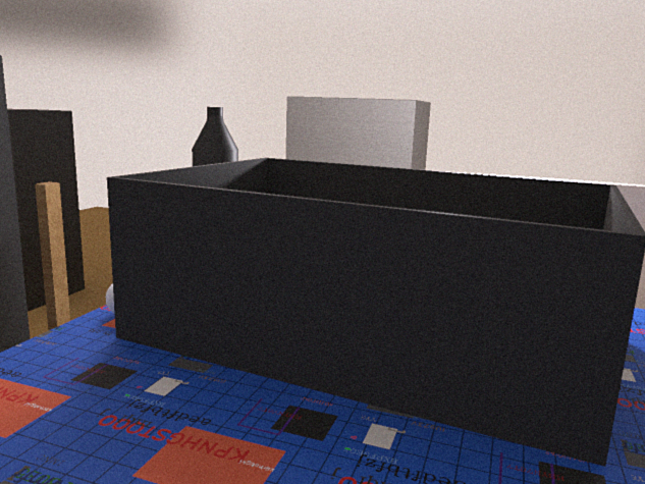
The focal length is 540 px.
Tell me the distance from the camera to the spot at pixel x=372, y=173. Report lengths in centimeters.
approx. 95 centimetres
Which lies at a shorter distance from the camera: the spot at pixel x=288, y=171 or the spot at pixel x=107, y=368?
the spot at pixel x=107, y=368
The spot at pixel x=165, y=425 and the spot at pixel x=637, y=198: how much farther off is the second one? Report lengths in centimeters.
approx. 63 centimetres
